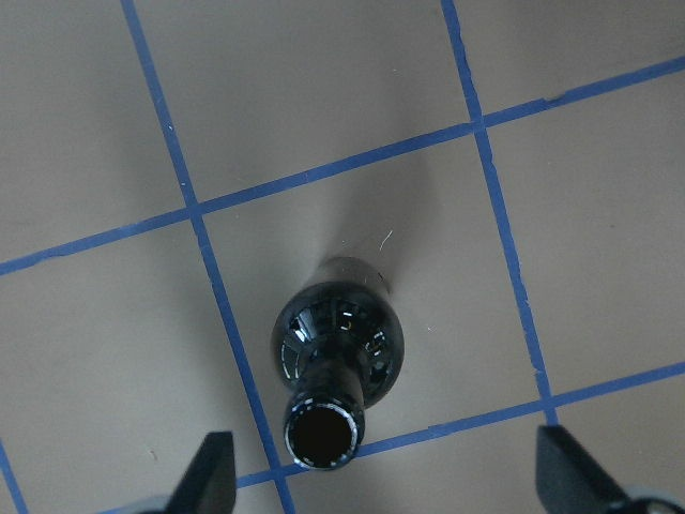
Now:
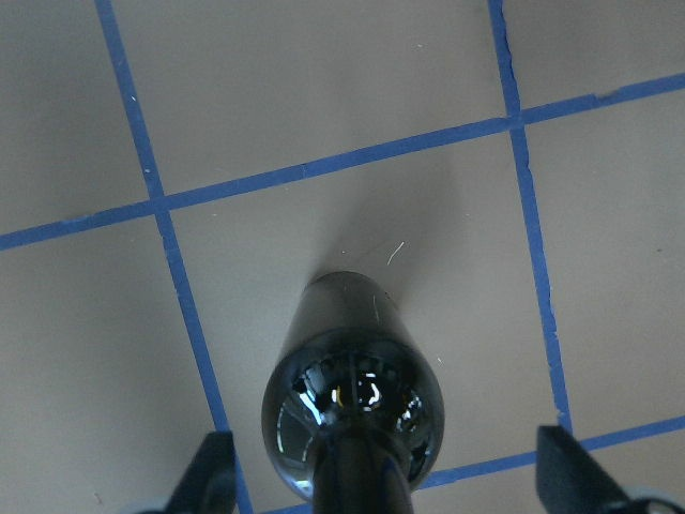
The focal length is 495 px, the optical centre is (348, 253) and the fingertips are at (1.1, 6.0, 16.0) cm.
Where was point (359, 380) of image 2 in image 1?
[337, 317]
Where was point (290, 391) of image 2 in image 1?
[288, 330]
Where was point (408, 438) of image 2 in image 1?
[371, 358]
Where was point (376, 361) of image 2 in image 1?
[352, 305]
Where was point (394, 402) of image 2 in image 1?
[363, 332]
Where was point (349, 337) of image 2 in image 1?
[332, 290]
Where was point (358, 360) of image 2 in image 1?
[338, 304]
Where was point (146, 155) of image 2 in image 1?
[181, 172]
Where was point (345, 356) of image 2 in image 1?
[328, 300]
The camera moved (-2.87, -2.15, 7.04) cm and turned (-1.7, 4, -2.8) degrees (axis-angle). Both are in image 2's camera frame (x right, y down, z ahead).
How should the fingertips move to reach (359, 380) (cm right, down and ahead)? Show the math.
Same point in image 1: (337, 317)
Lens distortion: small
Without the rotation = (337, 317) rotated by (1.7, -4, 2.8) degrees = (300, 301)
Disparity in y = 301 - 380 = -79 px
Pixels from centre = 301 - 253 = 48 px
Depth = (focal length × move down - pixels from centre × move ahead) / disparity = (495 × (-2.15) - 48 × 7.04) / (-79) = (-1064.25 - 337.92) / (-79) = -1402.17 / (-79) = 17.7 cm
Right of the camera = (x - centre x) × depth / focal length = (359 - 348) × 17.7 / 495 = 0.4 cm
Down from the camera = (y - centre y) × depth / focal length = (380 - 253) × 17.7 / 495 = 4.5 cm
Offset = (right, down, depth) - fingertips = (0.4, 4.5, 17.7) - (1.1, 6.0, 16.0) = (-0.7, -1.5, 1.7) cm
Is that point where the fingertips would close? no
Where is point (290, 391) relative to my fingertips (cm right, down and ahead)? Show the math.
Same point in image 1: (288, 330)
Lens distortion: small
Without the rotation = (288, 330) rotated by (1.7, -4, 2.8) degrees = (250, 312)
Disparity in y = 312 - 391 = -79 px
Pixels from centre = 312 - 253 = 59 px
Depth = (focal length × move down - pixels from centre × move ahead) / disparity = (495 × (-2.15) - 59 × 7.04) / (-79) = (-1064.25 - 415.36) / (-79) = -1479.61 / (-79) = 18.7 cm
Right of the camera = (x - centre x) × depth / focal length = (290 - 348) × 18.7 / 495 = -2.2 cm
Down from the camera = (y - centre y) × depth / focal length = (391 - 253) × 18.7 / 495 = 5.2 cm
Offset = (right, down, depth) - fingertips = (-2.2, 5.2, 18.7) - (1.1, 6.0, 16.0) = (-3.3, -0.8, 2.7) cm
Is that point where the fingertips would close? no
